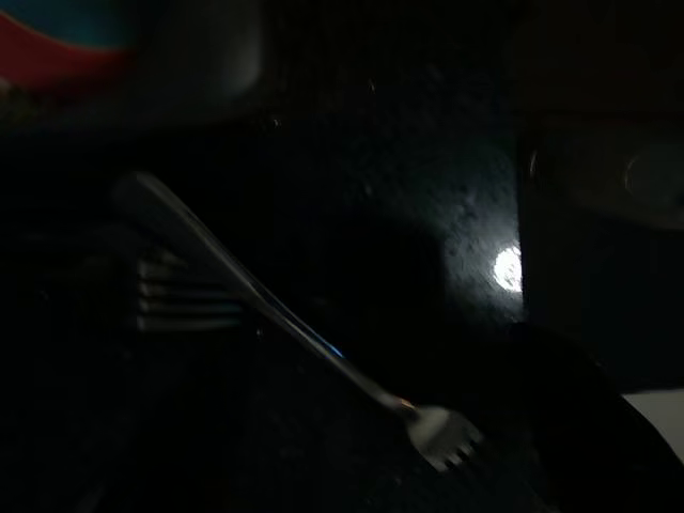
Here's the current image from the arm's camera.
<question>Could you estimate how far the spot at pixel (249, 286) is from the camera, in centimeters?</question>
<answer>Around 14.8 cm.</answer>
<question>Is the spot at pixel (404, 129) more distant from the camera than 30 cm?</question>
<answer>no</answer>
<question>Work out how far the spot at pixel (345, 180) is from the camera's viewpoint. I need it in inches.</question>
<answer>I'd estimate 5.8 in.</answer>
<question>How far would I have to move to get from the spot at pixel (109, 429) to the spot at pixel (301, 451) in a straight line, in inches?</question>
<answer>About 2.8 in.</answer>
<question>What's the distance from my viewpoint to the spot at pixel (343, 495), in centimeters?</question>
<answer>I'd say 17.9 cm.</answer>
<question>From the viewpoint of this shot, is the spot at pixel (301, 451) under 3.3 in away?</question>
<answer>no</answer>
